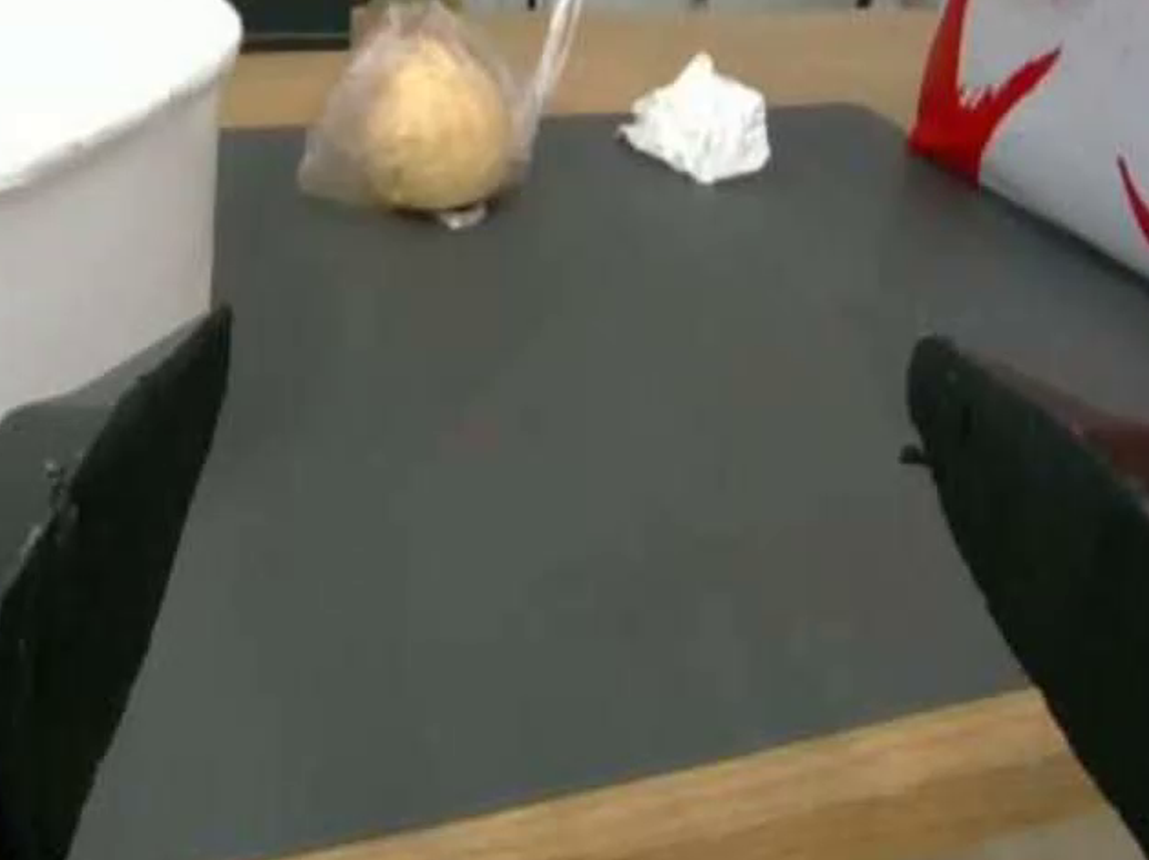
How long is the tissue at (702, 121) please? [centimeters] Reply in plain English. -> Estimated 6.9 centimeters.
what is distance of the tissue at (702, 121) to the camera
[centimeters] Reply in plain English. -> About 48.8 centimeters from the camera.
